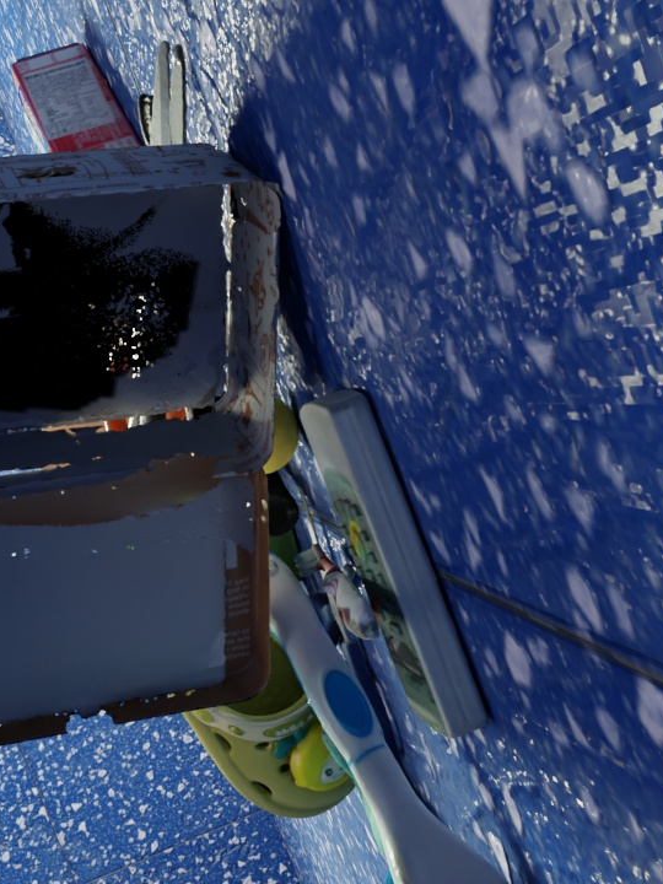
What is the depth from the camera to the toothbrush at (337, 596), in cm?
49.1
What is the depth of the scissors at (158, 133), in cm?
56.0
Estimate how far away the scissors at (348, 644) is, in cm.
63.2
